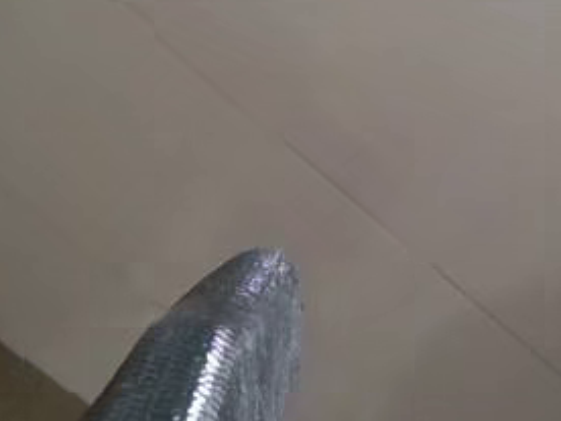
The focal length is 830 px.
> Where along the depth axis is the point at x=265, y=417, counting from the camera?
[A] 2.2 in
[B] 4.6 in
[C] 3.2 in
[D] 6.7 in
[C]
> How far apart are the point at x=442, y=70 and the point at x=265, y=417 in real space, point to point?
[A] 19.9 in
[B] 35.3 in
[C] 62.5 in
[A]
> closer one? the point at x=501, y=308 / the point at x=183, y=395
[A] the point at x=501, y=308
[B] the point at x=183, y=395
[B]
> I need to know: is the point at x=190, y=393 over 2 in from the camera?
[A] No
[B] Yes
[B]
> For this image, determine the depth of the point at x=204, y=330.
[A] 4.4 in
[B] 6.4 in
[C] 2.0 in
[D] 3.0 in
[D]
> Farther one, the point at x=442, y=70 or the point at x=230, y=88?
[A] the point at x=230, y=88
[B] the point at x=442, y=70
[A]
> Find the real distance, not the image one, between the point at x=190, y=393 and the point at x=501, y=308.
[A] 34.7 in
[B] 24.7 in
[B]
